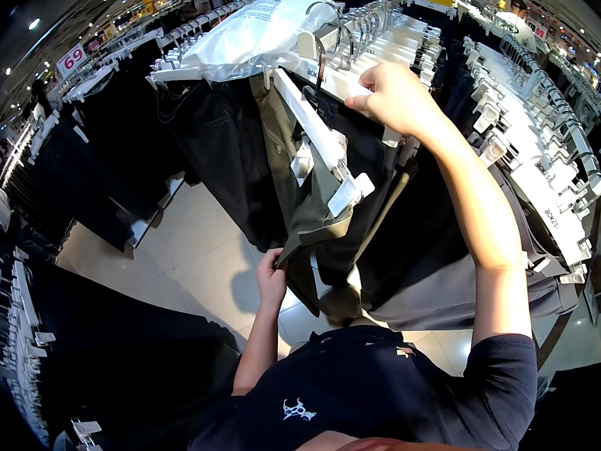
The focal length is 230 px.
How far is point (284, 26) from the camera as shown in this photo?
0.25m

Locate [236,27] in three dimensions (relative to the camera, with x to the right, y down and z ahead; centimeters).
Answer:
(-10.8, -31.3, 25.7)

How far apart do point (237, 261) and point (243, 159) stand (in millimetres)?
1006

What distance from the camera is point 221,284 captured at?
1.46 metres

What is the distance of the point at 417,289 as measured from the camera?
568 mm

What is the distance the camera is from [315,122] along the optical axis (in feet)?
0.86

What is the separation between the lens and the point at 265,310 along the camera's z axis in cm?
41.4

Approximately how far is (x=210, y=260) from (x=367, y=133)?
1.50 meters

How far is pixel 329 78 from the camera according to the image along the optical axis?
0.857ft

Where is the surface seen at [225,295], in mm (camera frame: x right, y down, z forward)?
(-500, 468, 1437)

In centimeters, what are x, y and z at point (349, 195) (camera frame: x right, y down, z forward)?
(5.3, -3.2, 24.5)

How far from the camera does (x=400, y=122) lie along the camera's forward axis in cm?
19.5

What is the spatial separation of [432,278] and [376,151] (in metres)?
0.39

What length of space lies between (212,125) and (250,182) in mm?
260

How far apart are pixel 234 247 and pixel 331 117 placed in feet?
4.47

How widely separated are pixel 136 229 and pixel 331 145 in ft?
6.51

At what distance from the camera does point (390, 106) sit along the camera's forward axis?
0.19 meters

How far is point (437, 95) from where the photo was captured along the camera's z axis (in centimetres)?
44.4
